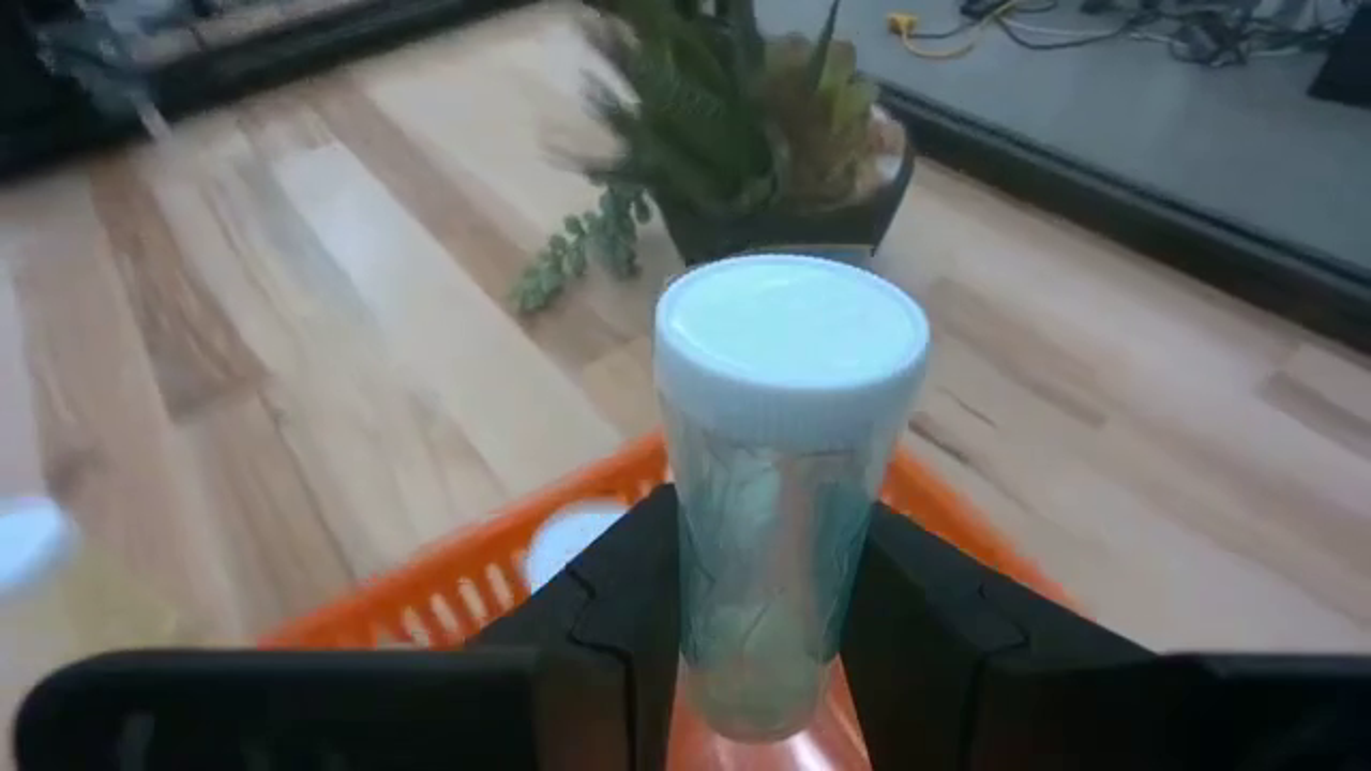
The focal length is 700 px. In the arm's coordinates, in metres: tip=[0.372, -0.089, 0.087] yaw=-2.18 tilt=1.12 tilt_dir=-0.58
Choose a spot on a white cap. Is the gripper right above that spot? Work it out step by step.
White cap: pixel (791, 324)
Where the gripper would land: (754, 506)
Offset right in the picture ≈ 0.003 m
Offset up in the picture ≈ -0.004 m
Picture right, in the arm's axes = (cos(yaw), sin(yaw)) = (cos(-2.18), sin(-2.18)) = (-0.572, -0.820)
Picture up, in the arm's axes = (-sin(yaw), cos(yaw)) = (0.820, -0.572)
Move = offset right × picture right + offset up × picture up = 0.003 × (-0.572, -0.820) + (-0.004) × (0.820, -0.572) = (-0.005, 0.000) m
New position = tip + move = (0.372, -0.089) + (-0.005, 0.000) = (0.367, -0.089) m
Length of the move = √((-0.005)² + 0.000²) = 0.005 m
Lined up (within 0.02 m)? 0.005 < 0.02, so yes
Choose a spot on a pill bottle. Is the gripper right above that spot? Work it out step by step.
Pill bottle: pixel (782, 493)
Where the gripper would land: (754, 506)
Offset right in the picture ≈ 0.001 m
Offset up in the picture ≈ -0.017 m
Picture right, in the arm's axes = (cos(yaw), sin(yaw)) = (cos(-2.18), sin(-2.18)) = (-0.572, -0.820)
Picture up, in the arm's axes = (-sin(yaw), cos(yaw)) = (0.820, -0.572)
Move = offset right × picture right + offset up × picture up = 0.001 × (-0.572, -0.820) + (-0.017) × (0.820, -0.572) = (-0.015, 0.009) m
New position = tip + move = (0.372, -0.089) + (-0.015, 0.009) = (0.357, -0.080) m
Length of the move = √((-0.015)² + 0.009²) = 0.017 m
Lined up (within 0.02 m)? 0.017 < 0.02, so yes
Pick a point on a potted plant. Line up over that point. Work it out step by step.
Potted plant: pixel (748, 129)
Where the gripper would land: (754, 506)
Offset right in the picture ≈ 0.008 m
Offset up in the picture ≈ 0.152 m
Picture right, in the arm's axes = (cos(yaw), sin(yaw)) = (cos(-2.18), sin(-2.18)) = (-0.572, -0.820)
Picture up, in the arm's axes = (-sin(yaw), cos(yaw)) = (0.820, -0.572)
Move = offset right × picture right + offset up × picture up = 0.008 × (-0.572, -0.820) + 0.152 × (0.820, -0.572) = (0.120, -0.094) m
New position = tip + move = (0.372, -0.089) + (0.120, -0.094) = (0.492, -0.183) m
Length of the move = √(0.120² + (-0.094)²) = 0.152 m
Lined up before the move (within 0.02 m)? 0.152 ≥ 0.02, so no
